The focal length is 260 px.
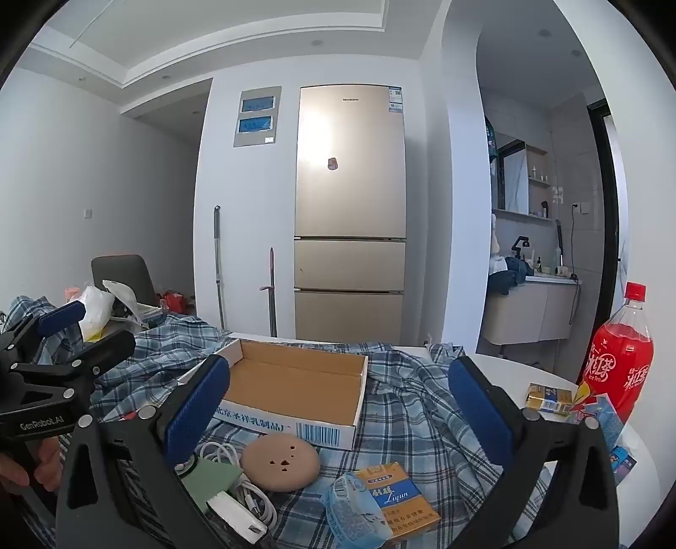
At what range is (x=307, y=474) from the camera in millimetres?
194

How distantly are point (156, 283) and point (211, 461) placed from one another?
3.245 meters

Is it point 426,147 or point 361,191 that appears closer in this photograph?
point 361,191

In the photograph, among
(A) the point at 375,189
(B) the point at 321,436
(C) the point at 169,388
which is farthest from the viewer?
(A) the point at 375,189

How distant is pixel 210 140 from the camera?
1601 millimetres

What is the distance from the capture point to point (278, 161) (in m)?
1.605

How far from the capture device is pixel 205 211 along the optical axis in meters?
1.695

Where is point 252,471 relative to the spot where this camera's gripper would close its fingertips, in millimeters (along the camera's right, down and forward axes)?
(-81, 143, 59)

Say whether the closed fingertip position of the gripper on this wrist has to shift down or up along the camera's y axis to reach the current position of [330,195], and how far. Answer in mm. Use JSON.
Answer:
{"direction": "up", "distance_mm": 434}

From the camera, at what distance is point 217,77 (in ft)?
4.899

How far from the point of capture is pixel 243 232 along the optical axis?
1.701 meters

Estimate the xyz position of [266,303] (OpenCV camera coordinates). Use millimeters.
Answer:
(-491, 152, 1769)

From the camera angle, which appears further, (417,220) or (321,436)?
(417,220)

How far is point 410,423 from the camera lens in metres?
0.292

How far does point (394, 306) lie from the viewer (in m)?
1.199

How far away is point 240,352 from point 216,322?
1575 mm

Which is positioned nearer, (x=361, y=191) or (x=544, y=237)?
(x=361, y=191)

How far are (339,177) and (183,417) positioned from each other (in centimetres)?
119.0

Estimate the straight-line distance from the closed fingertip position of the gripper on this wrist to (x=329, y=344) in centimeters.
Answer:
43.7

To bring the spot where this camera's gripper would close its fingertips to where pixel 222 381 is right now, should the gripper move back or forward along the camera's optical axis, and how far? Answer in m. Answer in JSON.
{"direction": "back", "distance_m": 0.041}

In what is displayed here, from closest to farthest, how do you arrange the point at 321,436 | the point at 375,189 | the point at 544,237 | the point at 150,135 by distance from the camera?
1. the point at 321,436
2. the point at 375,189
3. the point at 544,237
4. the point at 150,135

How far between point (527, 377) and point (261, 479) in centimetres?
47.0

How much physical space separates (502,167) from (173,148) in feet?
12.054

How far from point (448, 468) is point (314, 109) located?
138.1 centimetres

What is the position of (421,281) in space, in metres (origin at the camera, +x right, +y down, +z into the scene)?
(0.570, -0.004, 1.694)

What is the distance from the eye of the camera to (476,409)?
0.072 meters

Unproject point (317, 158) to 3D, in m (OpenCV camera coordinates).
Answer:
(-0.091, -0.578, 1.118)
